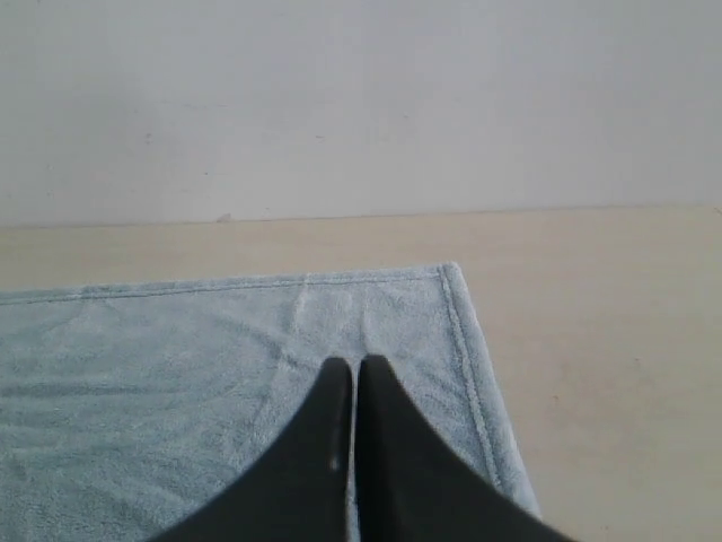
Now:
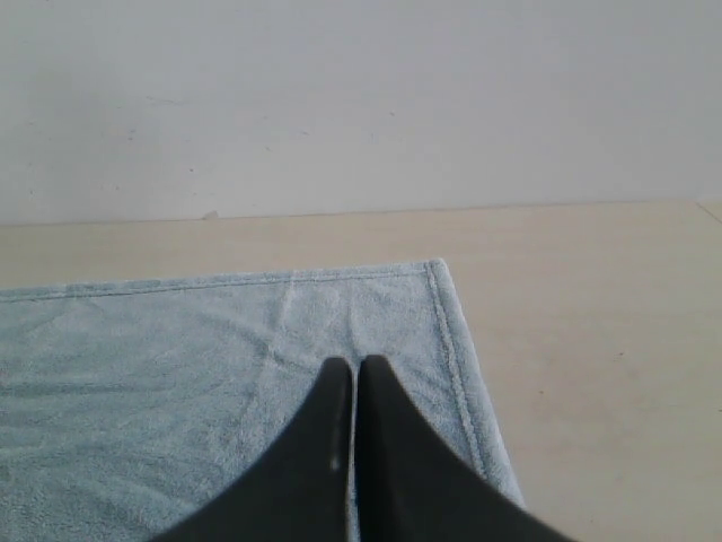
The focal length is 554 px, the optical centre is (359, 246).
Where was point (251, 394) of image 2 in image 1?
[264, 397]
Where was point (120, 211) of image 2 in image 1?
[135, 214]
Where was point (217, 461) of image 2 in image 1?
[230, 463]
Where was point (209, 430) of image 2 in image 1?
[223, 432]
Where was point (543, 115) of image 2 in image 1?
[557, 119]
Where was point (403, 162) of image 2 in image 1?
[416, 165]
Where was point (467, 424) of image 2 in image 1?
[481, 428]
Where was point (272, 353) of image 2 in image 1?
[285, 356]
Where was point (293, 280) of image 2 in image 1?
[307, 283]
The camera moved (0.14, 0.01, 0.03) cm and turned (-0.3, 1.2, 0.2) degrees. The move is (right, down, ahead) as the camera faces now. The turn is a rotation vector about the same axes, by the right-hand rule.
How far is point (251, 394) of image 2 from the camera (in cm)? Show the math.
Match in image 1: (264, 397)
Lens distortion: small
Without the rotation = (264, 397) rotated by (0.3, -1.2, -0.2) degrees = (253, 395)
Disparity in x = 253 - 251 = 2 px, too small to triangulate
Estimated depth ~ 41.2 cm
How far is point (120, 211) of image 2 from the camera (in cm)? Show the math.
Match in image 1: (135, 214)
Lens distortion: small
Without the rotation = (135, 214) rotated by (0.3, -1.2, -0.2) degrees = (121, 212)
Disparity in x = 121 - 120 = 1 px, too small to triangulate
Estimated depth ~ 71.5 cm
